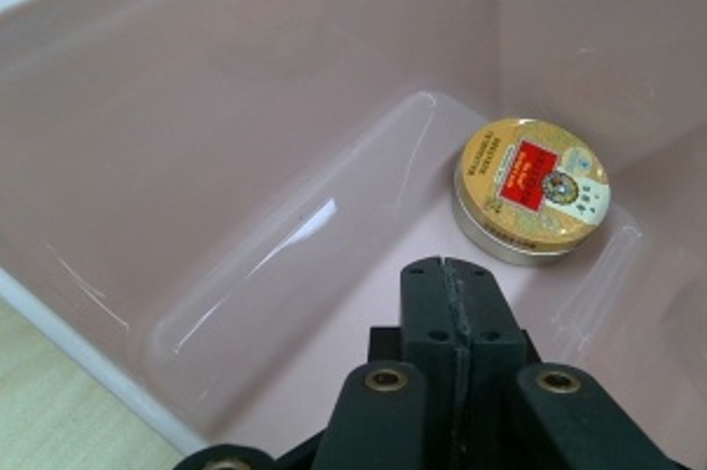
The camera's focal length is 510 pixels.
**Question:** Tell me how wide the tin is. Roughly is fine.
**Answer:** 3 in

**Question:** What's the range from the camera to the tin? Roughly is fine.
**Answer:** 9 in

